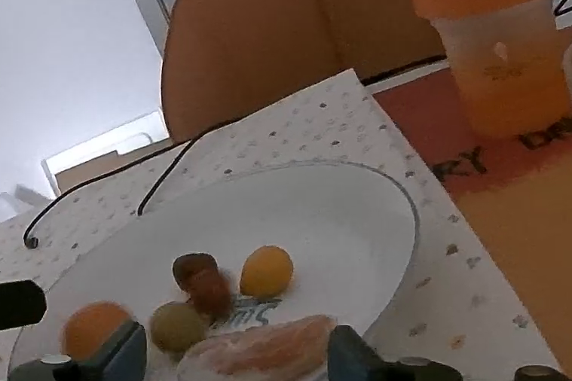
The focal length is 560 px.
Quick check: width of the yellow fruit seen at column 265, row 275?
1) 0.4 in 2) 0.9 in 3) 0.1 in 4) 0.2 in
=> 2
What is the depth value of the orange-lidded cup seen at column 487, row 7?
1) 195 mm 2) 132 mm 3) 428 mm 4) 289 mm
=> 4
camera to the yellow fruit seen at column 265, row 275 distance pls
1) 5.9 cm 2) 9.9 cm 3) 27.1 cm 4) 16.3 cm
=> 3
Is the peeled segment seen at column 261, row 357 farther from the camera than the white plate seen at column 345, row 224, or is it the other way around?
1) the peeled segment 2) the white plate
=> 2
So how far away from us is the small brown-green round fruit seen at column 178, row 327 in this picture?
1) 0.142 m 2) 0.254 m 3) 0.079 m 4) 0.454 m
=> 2
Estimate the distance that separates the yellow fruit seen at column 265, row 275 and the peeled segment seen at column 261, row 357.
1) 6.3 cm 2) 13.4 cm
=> 1
